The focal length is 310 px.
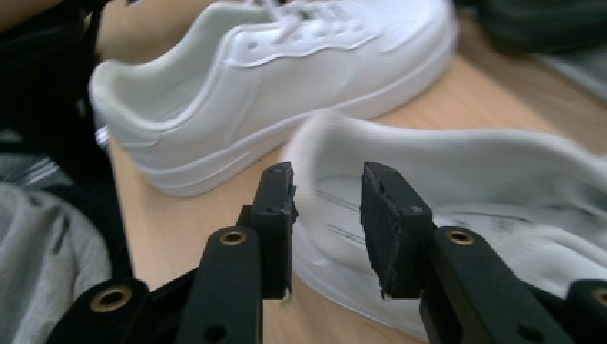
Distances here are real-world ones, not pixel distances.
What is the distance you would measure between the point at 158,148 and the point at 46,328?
0.482 ft

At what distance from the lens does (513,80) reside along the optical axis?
0.833 ft

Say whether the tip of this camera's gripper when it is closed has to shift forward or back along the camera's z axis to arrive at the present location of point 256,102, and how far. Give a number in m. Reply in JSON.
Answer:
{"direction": "forward", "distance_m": 0.091}

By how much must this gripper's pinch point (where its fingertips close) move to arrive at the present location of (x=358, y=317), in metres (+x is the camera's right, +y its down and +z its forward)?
(0.025, 0.081, 0.074)

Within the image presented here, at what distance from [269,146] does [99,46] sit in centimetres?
30.4

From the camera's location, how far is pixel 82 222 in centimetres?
25.9

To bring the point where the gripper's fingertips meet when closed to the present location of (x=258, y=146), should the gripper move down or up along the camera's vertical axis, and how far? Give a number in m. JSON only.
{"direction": "up", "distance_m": 0.026}

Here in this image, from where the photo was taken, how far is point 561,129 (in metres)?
0.225

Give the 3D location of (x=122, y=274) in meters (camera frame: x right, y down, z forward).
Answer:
(-0.141, 0.080, 0.242)

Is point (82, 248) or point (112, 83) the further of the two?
point (82, 248)

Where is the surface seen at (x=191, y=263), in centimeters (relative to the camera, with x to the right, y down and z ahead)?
(-8.0, 6.5, 22.2)

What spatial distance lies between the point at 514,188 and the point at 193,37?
22.7 cm

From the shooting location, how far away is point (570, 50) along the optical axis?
250 mm

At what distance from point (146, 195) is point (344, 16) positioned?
0.209m

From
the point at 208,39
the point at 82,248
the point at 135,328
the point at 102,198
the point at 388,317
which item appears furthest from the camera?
the point at 102,198

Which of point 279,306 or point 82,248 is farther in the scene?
point 82,248

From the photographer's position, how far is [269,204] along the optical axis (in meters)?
0.079

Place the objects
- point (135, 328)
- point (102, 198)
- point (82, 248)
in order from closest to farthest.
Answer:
point (135, 328) < point (82, 248) < point (102, 198)

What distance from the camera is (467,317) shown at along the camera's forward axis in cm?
5.4

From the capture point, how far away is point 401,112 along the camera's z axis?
25.8 cm

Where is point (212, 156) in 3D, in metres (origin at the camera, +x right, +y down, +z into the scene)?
(-0.065, -0.011, 0.224)

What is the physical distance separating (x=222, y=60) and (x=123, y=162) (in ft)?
0.547

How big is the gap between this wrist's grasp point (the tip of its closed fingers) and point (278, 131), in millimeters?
131

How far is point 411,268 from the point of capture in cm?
7.7

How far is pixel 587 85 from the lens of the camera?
0.232 metres

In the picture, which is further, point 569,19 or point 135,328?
point 569,19

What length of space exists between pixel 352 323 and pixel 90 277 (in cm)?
19.4
